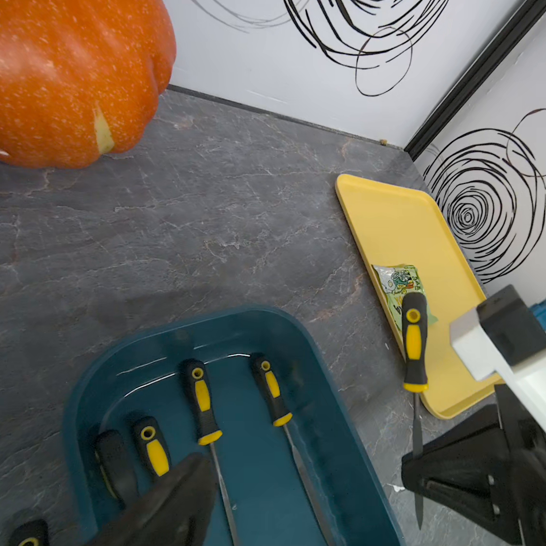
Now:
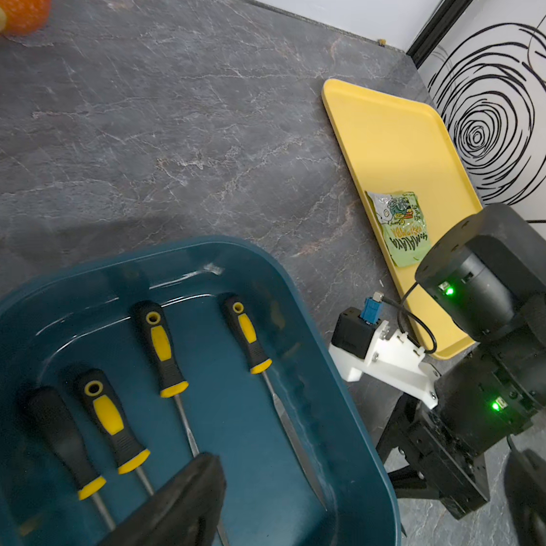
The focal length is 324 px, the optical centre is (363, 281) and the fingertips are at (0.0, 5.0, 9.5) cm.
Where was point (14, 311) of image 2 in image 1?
[106, 363]
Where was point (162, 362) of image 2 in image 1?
[202, 412]
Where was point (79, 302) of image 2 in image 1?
[141, 360]
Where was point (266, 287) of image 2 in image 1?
[290, 348]
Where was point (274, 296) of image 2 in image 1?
[296, 356]
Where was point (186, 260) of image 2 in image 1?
[226, 325]
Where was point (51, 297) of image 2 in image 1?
[130, 353]
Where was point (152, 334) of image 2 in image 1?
[196, 387]
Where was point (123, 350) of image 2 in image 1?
[172, 401]
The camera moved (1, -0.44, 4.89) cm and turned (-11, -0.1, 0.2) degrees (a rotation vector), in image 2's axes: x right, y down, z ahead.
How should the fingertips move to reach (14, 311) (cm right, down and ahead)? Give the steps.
In image 1: (106, 363)
Lens distortion: small
Corrected for the turn = (106, 363) rotated by (11, 0.1, -0.2) degrees = (115, 300)
Shift in x = 115 − 14 = 101 px
Pixels from centre = 115 − 363 = -248 px
Depth = (focal length × move right − pixels from centre × move ahead) ÷ shift = (324 × 1 − (-248) × 4.89) ÷ 101 = (324 − (-1212.72)) ÷ 101 = 1536.72 ÷ 101 = 15.2 cm
Right of the camera = (x − centre x) × depth ÷ focal length = (14 − 363) × 15.2 ÷ 324 = -16.4 cm
Down from the camera = (y − centre y) × depth ÷ focal length = (311 − 281) × 15.2 ÷ 324 = 1.4 cm
Offset = (right, down, depth) − fingertips = (-16.4, 1.4, 15.2) − (0.0, 5.0, 9.5) = (-16.4, -3.6, 5.7) cm
Is that point where the fingertips would close? no
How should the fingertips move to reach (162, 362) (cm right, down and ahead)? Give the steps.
In image 1: (202, 412)
Lens distortion: small
Corrected for the turn = (202, 412) rotated by (11, 0.1, -0.2) degrees = (212, 345)
Shift in x = 212 − 162 = 50 px
Pixels from centre = 212 − 363 = -151 px
Depth = (focal length × move right − pixels from centre × move ahead) ÷ shift = (324 × 1 − (-151) × 4.89) ÷ 50 = (324 − (-738.39)) ÷ 50 = 1062.39 ÷ 50 = 21.2 cm
Right of the camera ≈ -13.2 cm
Down from the camera ≈ 5.0 cm
Offset = (right, down, depth) − fingertips = (-13.2, 5.0, 21.2) − (0.0, 5.0, 9.5) = (-13.2, 0.0, 11.7) cm
Is that point where the fingertips would close? no
